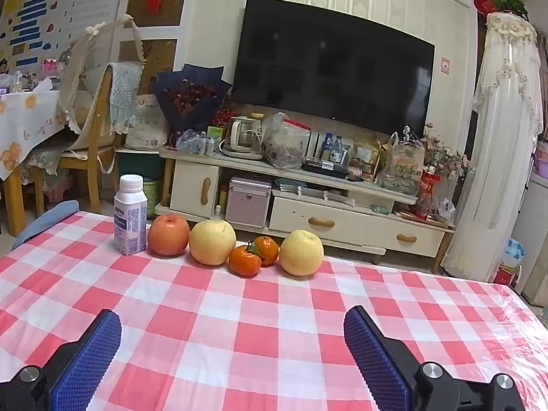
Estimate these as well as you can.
If a printed copy of the photo were rotated by 180 degrees twice, where would the bottle at pixel column 131, row 199 be, left or right? Answer in JSON.
Answer: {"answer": "left"}
Suppose the robot is aiming for the bottle at pixel column 131, row 199 but is positioned above the fruit at pixel column 302, row 252 by mistake. To fix this, should it move left or right? Answer in JSON.
Answer: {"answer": "left"}
